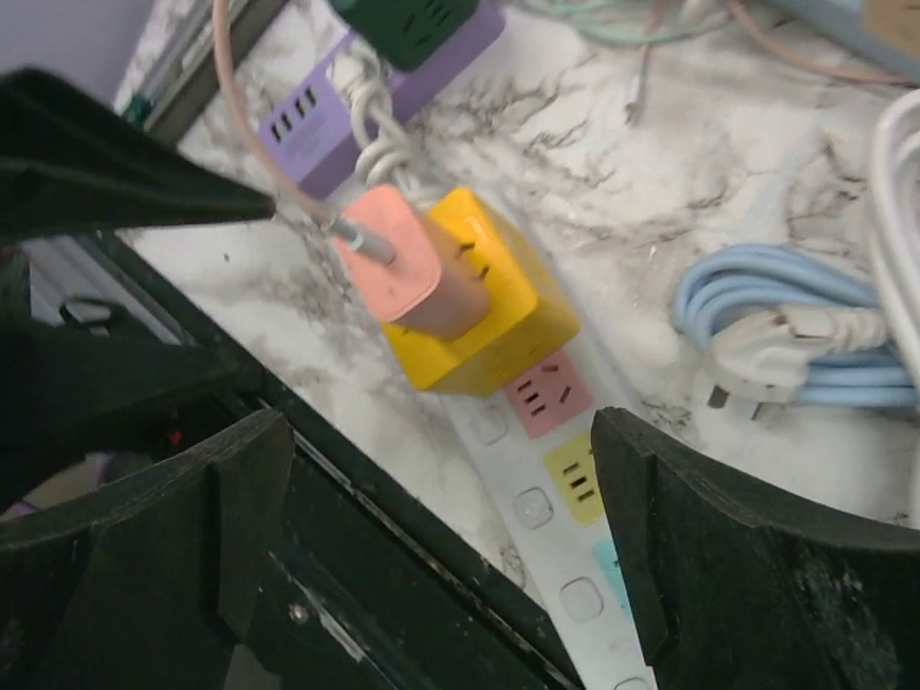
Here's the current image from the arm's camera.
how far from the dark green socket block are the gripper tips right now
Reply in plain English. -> Straight-line range from the fingertips to the dark green socket block: 21.3 centimetres.
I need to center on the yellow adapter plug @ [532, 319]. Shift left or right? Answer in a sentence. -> For alignment with the yellow adapter plug @ [532, 319], the direction of travel is right.
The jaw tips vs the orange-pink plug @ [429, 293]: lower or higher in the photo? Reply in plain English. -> The jaw tips are lower in the photo.
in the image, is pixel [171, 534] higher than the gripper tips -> No.
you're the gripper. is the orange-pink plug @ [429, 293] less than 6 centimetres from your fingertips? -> yes
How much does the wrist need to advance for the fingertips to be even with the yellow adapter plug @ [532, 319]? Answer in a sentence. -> The fingertips would draw level with the yellow adapter plug @ [532, 319] after a forward move of 5.7 centimetres.
